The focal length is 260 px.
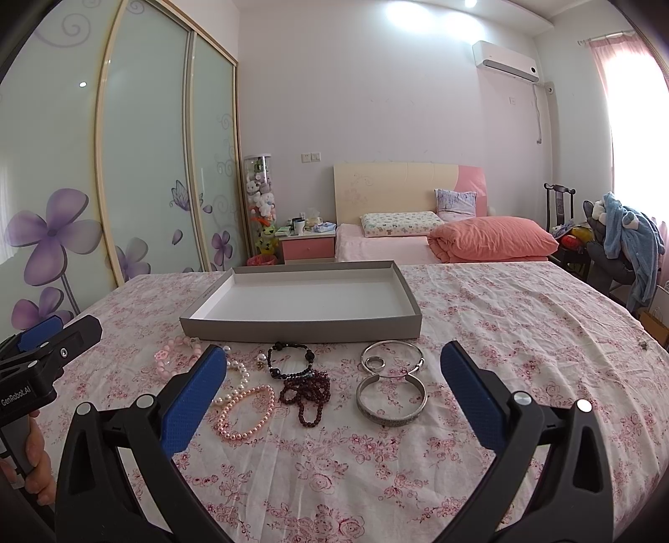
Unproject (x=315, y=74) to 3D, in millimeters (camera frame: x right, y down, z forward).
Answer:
(-174, -1838, 1899)

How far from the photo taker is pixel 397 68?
1.837 meters

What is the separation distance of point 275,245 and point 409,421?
2145 millimetres

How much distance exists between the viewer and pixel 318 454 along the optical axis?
167mm

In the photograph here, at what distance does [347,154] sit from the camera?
85.31 inches

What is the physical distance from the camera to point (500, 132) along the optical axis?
1.973 metres

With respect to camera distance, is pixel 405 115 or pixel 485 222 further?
pixel 405 115

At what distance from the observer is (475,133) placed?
2010mm

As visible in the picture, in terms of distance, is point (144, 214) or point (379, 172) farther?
point (379, 172)

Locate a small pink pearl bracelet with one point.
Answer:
(244, 413)

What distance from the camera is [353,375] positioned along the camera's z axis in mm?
254

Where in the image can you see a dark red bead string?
(309,397)

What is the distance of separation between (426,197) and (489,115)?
1215 millimetres

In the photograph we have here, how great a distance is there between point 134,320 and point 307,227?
1908 millimetres

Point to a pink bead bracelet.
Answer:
(171,359)

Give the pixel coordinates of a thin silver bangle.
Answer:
(393, 359)

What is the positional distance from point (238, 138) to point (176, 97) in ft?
3.254

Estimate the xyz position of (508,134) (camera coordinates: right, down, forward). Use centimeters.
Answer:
(183.7, -144.0, 197.0)

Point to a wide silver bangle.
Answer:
(391, 399)

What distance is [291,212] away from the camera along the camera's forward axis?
236.1 centimetres

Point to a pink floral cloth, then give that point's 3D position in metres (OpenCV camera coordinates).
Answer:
(501, 334), at (0.224, 0.084, 0.283)

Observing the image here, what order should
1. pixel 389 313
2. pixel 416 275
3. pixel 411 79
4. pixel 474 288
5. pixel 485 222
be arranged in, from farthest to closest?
pixel 411 79, pixel 485 222, pixel 416 275, pixel 474 288, pixel 389 313

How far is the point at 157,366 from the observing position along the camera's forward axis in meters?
0.256
